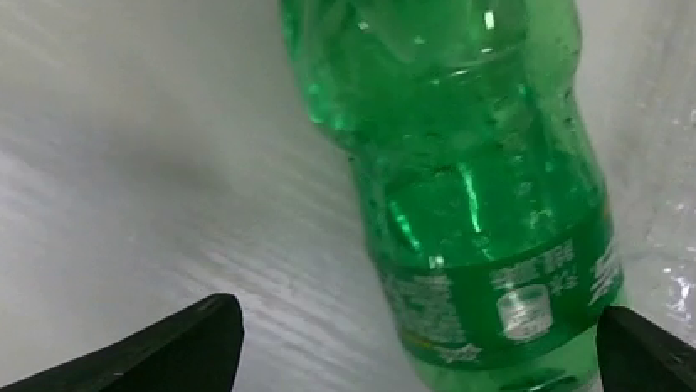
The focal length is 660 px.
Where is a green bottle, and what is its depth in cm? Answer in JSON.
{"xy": [468, 185], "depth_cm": 13.2}
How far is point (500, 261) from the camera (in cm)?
13.7
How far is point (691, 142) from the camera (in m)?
0.214
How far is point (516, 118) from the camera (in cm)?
13.1
